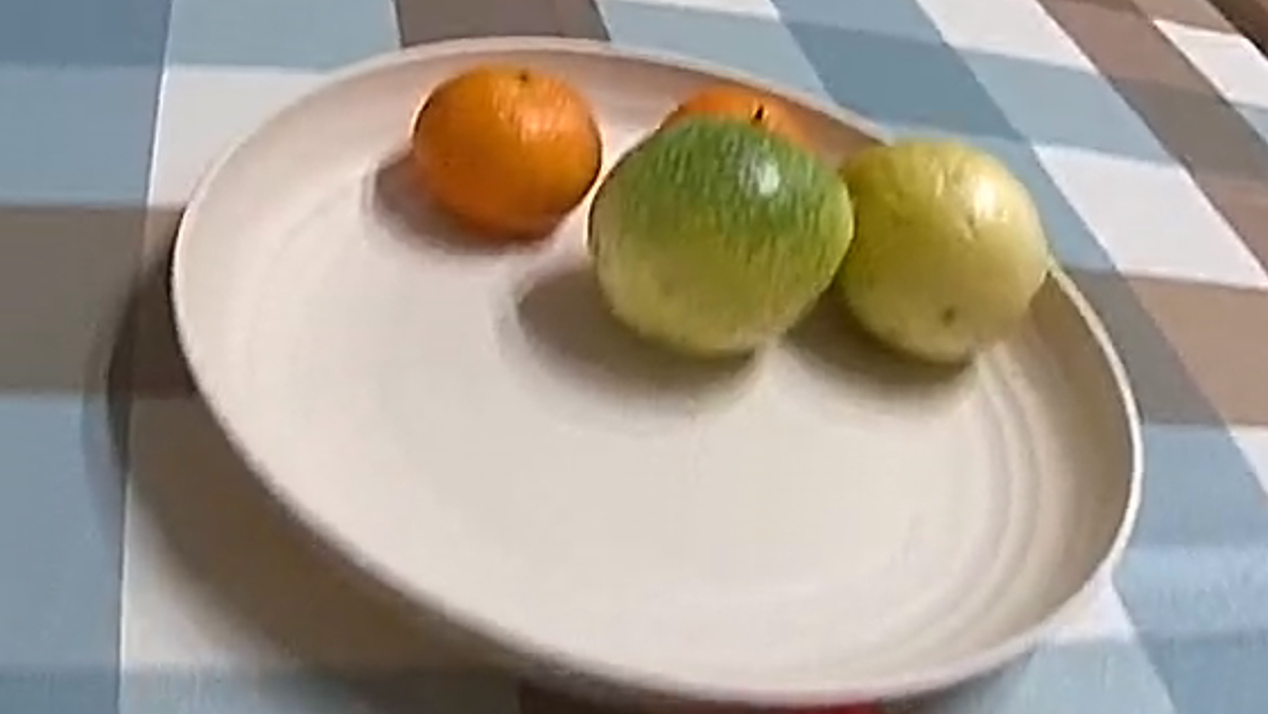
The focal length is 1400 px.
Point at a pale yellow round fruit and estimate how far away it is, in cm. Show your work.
Location: (941, 251)
Edge pixels: (936, 367), (953, 138)
Size in the image = sqrt((953 - 936)^2 + (367 - 138)^2) = 230 px
Real size ≈ 4.9 cm
Distance from the camera = focal length * real size / size in the image = 1400 * 4.9 / 230 = 29.8 cm
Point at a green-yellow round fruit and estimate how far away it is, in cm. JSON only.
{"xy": [719, 240], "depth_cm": 26.1}
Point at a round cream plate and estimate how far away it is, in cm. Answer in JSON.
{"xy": [455, 466], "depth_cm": 25.1}
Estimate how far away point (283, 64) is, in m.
0.340
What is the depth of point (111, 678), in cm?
20.3
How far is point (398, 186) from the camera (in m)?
0.302
